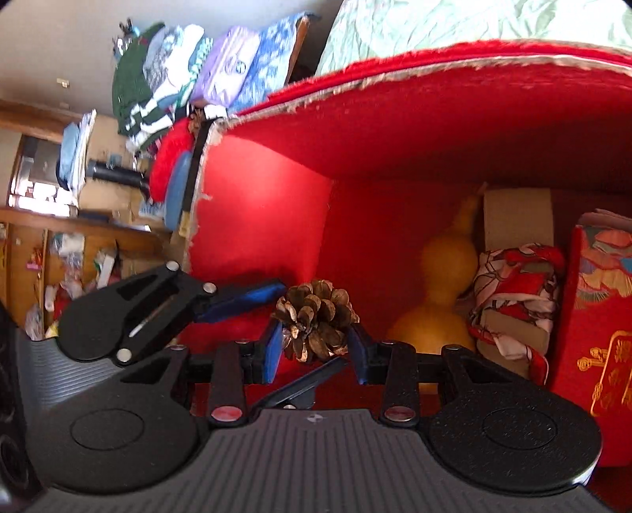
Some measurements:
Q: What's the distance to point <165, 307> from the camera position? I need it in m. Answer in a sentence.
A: Measured from the camera, point <165, 307> is 0.141 metres away.
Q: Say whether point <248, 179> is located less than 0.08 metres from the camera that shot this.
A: no
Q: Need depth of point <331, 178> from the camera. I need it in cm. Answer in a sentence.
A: The range from the camera to point <331, 178> is 26.1 centimetres.
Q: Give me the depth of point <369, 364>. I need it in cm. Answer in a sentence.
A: Looking through the camera, point <369, 364> is about 9.2 centimetres away.
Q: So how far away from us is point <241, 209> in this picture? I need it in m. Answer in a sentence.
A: The camera sees point <241, 209> at a depth of 0.198 metres.
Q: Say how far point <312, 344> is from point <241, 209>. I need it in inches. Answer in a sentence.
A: Between point <312, 344> and point <241, 209>, the distance is 4.4 inches.
